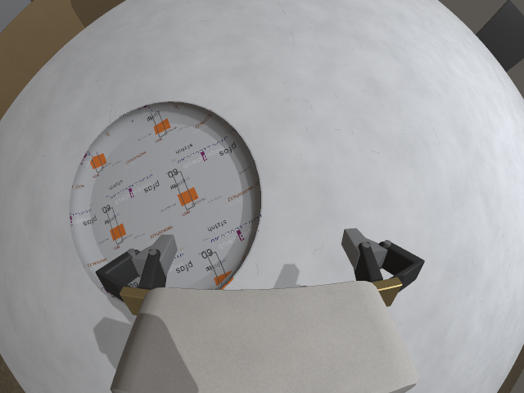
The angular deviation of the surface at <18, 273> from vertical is 90 deg.
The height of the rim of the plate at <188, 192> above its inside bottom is 17 millimetres.
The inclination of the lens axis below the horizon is 78 deg.
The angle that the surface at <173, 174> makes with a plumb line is 90 deg.
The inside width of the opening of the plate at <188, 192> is 185 millimetres.
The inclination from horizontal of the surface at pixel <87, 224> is 26 deg.
